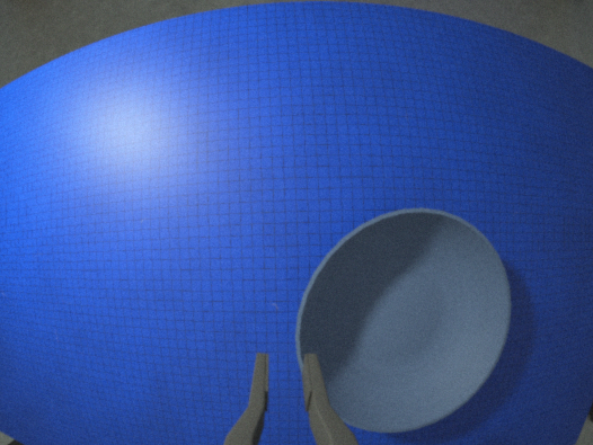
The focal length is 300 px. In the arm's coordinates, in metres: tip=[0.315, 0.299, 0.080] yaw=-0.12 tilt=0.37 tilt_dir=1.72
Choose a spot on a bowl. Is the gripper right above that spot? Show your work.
Bowl: pixel (405, 319)
Going straight down, the gripper lands at: (292, 297)
Gap right in the picture ≈ 0.104 m
Gap up in the picture ≈ -0.017 m
Picture right, in the arm's axes = (cos(yaw), sin(yaw)) = (cos(-0.12), sin(-0.12)) = (0.993, -0.120)
Picture up, in the arm's axes = (-sin(yaw), cos(yaw)) = (0.120, 0.993)
Move = gap right · picture right + gap up · picture up = 0.104 · (0.993, -0.120) + (-0.017) · (0.120, 0.993) = (0.101, -0.029) m
Goal = tip + move = (0.315, 0.299) + (0.101, -0.029) = (0.416, 0.270) m
Distance to move = √(0.101² + (-0.029)²) = 0.105 m
Lined up (within 0.02 m)? 0.105 ≥ 0.02, so no
